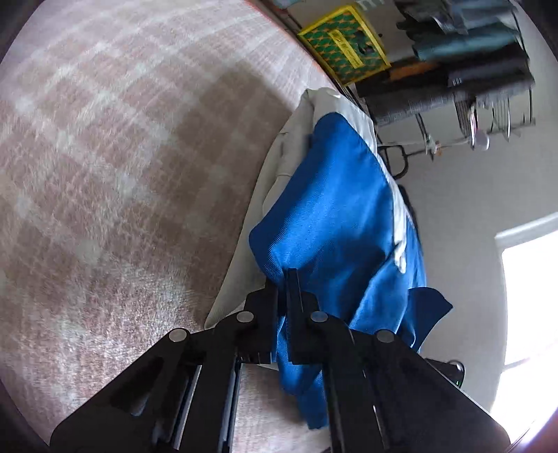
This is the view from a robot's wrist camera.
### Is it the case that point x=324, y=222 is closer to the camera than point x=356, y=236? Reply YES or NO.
YES.

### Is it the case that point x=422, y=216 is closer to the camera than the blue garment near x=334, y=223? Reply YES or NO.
NO.

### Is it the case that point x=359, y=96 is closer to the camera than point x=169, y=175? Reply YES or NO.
NO.

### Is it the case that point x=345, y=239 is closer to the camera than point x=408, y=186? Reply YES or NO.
YES.

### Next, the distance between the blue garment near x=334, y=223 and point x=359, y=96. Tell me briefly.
Close to 1011 millimetres.

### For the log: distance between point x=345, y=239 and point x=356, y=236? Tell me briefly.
It comes to 13 millimetres.

